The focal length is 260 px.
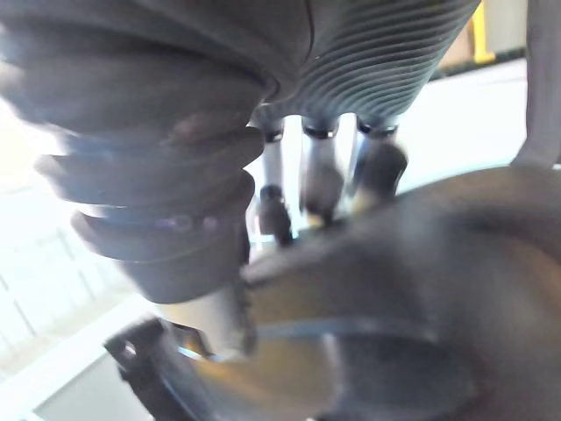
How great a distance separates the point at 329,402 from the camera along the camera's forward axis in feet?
0.462

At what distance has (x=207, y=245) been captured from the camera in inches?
2.51

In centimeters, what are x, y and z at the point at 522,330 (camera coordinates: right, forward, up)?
(8.2, 8.5, -3.6)

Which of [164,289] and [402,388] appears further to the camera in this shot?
[402,388]

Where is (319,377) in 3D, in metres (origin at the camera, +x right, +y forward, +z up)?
(0.018, 0.105, -0.062)

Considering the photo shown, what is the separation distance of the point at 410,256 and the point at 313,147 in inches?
2.23

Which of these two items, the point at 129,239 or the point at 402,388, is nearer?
the point at 129,239

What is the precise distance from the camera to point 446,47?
2.52 inches

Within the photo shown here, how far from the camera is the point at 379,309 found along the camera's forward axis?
0.095m

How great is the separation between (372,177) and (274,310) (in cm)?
7.1

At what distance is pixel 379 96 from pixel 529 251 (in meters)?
0.075

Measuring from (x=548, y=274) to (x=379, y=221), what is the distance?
55 mm

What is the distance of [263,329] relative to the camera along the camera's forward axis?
0.099 meters

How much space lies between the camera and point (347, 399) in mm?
138

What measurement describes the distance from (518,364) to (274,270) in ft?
0.408

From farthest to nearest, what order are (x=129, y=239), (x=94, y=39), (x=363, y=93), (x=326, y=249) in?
(x=326, y=249), (x=363, y=93), (x=129, y=239), (x=94, y=39)

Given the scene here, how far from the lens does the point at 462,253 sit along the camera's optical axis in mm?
96

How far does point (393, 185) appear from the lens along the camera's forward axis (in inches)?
4.66

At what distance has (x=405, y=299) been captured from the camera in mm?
94

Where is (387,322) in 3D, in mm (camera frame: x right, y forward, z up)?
(41, 93, -36)

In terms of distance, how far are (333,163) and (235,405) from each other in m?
0.109

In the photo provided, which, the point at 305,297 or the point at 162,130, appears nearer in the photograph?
the point at 162,130

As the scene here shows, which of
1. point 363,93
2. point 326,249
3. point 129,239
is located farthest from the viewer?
point 326,249
